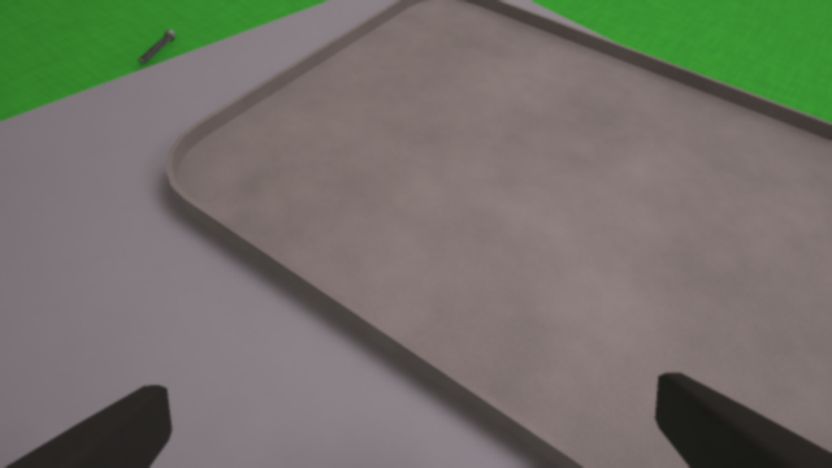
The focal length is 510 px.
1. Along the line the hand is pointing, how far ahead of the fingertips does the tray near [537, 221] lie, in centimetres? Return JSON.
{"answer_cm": 11}
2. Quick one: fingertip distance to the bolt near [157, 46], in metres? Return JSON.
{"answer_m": 0.27}
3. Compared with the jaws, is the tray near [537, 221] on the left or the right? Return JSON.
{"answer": "right"}
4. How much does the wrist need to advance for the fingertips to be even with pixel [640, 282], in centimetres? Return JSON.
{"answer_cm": 9}
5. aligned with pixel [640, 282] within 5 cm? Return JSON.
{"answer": false}
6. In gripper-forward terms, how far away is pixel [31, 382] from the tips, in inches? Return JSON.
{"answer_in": 2}
